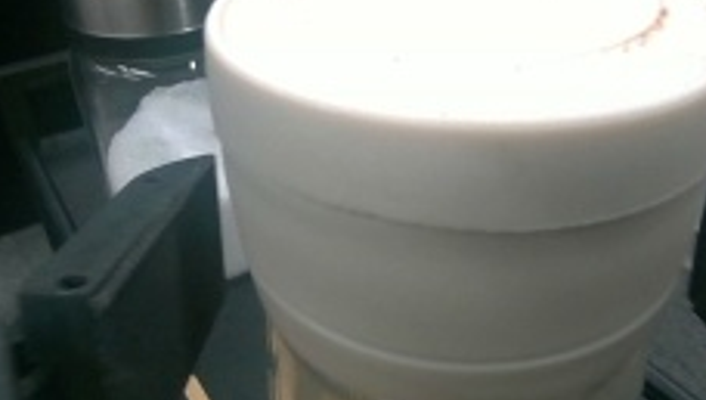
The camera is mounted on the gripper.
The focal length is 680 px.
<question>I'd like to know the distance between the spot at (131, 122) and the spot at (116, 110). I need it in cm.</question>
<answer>roughly 0.9 cm</answer>
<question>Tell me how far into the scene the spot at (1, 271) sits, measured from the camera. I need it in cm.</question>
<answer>Depth: 152.3 cm.</answer>
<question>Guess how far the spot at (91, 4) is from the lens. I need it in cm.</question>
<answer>Its depth is about 29.4 cm.</answer>
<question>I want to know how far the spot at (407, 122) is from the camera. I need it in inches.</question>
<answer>2.8 in, roughly.</answer>
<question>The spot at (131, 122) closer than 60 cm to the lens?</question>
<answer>yep</answer>
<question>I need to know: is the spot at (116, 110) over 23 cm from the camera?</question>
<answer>yep</answer>
